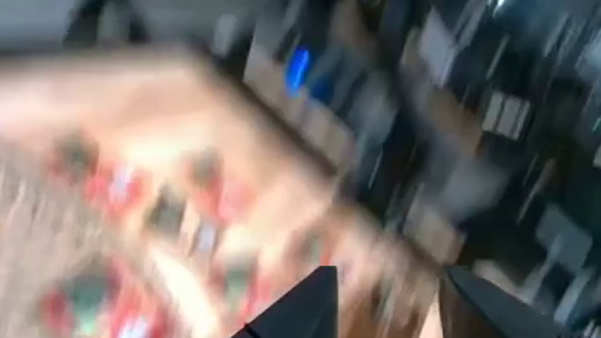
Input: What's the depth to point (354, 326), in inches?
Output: About 18 in from the camera.
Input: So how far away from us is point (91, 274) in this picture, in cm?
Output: Somewhere near 37 cm.
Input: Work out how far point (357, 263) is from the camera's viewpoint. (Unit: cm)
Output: Maybe 63 cm.
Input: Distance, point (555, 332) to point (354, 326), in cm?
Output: Roughly 41 cm in a straight line.
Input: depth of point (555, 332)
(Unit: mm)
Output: It's roughly 68 mm from the lens.
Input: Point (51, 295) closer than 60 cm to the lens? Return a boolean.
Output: true
